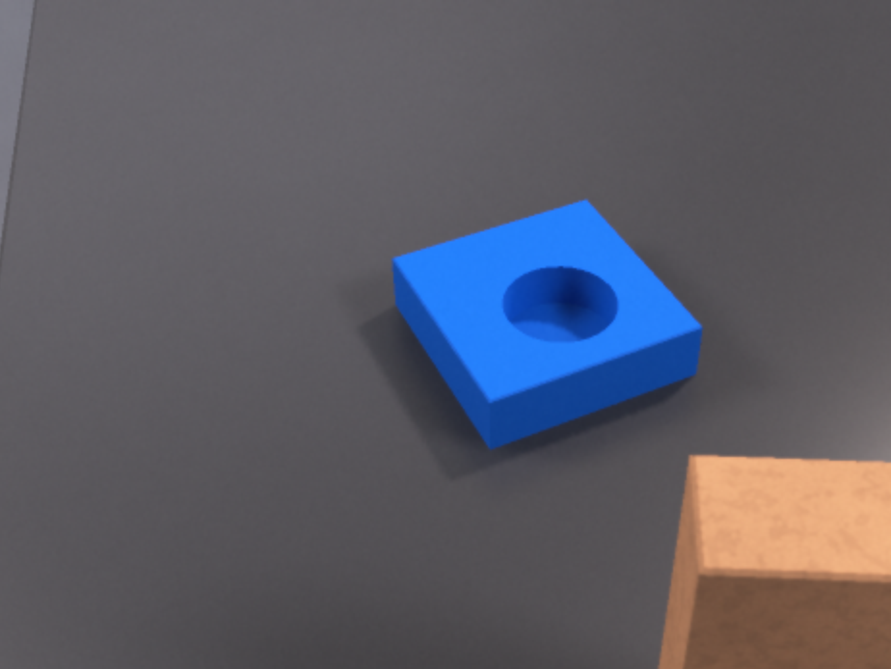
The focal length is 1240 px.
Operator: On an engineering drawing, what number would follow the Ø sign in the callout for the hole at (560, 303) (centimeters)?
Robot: ~3.1 cm
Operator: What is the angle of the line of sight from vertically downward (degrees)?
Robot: ~48°
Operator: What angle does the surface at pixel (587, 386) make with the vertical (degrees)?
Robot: ~0°
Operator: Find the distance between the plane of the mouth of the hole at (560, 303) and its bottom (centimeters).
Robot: ~1.3 cm
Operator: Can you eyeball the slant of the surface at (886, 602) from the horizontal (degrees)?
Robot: ~90°
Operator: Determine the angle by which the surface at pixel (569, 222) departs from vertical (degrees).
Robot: ~90°
